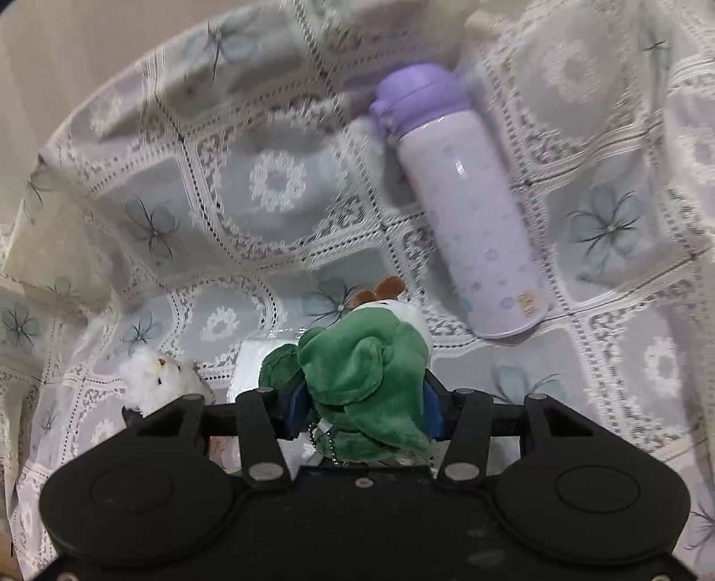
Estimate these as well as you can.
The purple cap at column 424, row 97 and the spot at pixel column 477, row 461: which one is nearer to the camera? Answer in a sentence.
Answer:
Of the two, the purple cap at column 424, row 97 and the spot at pixel column 477, row 461, the one nearest the camera is the spot at pixel column 477, row 461.
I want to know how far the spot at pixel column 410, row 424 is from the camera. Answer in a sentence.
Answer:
The range from the camera to the spot at pixel column 410, row 424 is 11.9 centimeters.
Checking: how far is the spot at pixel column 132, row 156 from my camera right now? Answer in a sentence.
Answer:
The estimated depth of the spot at pixel column 132, row 156 from the camera is 19.8 centimeters.
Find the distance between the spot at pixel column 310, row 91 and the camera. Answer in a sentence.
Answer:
Seen from the camera, the spot at pixel column 310, row 91 lies at a depth of 18.7 centimeters.
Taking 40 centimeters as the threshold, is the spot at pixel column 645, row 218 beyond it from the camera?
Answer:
no
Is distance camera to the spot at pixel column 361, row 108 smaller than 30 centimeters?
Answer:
yes
